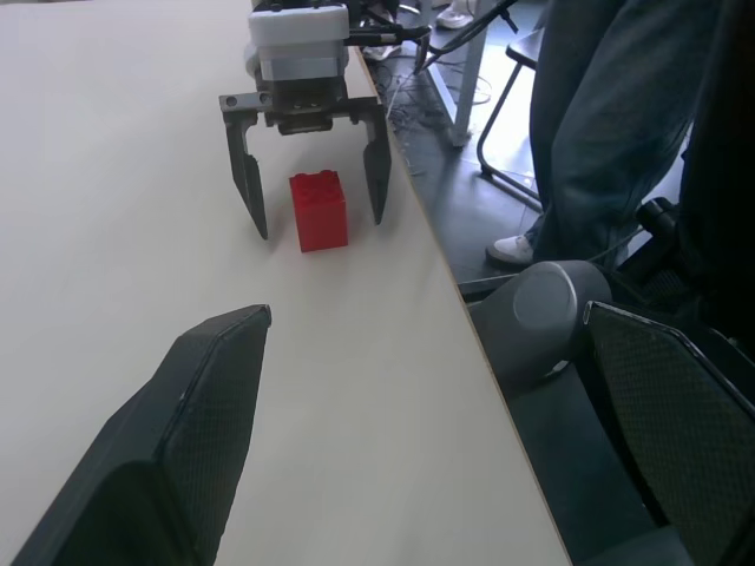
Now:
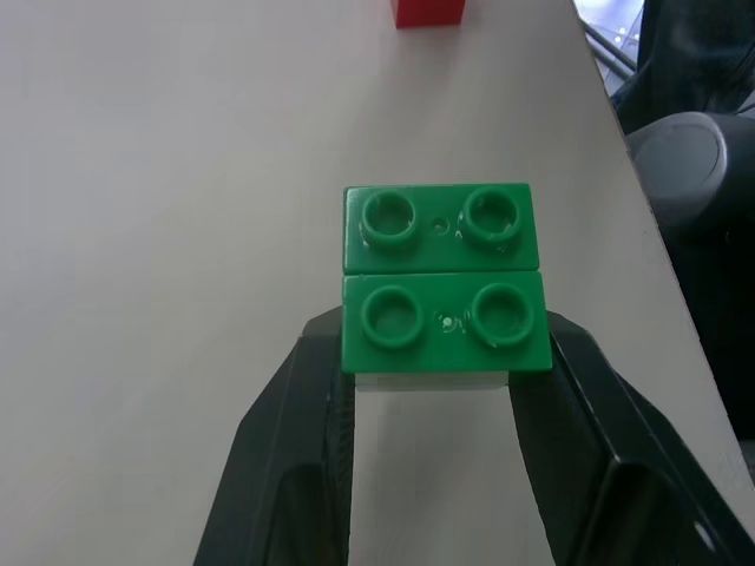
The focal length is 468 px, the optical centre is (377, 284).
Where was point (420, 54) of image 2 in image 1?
[320, 271]
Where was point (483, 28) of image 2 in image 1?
[364, 245]
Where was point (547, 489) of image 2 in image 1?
on the gripper
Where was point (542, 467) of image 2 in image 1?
on the gripper
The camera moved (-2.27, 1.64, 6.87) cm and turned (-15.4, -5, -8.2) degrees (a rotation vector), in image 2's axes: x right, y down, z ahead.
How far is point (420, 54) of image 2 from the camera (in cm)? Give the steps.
In image 1: (320, 271)
Lens distortion: small
Corrected for the turn = (320, 271) rotated by (15.4, 5, 8.2) degrees = (371, 136)
Parallax in y = 136 - 54 = 82 px
Pixels from centre = 136 - 284 = -148 px
Depth = (focal length * move down - pixels from centre * move ahead) / parallax = (468 * 1.64 - (-148) * 6.87) / 82 = (767.52 - (-1016.76)) / 82 = 1784.28 / 82 = 21.8 cm
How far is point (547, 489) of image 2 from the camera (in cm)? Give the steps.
In image 1: it moves with the camera, so can't triangulate
Depth by eye ~ 7.8 cm
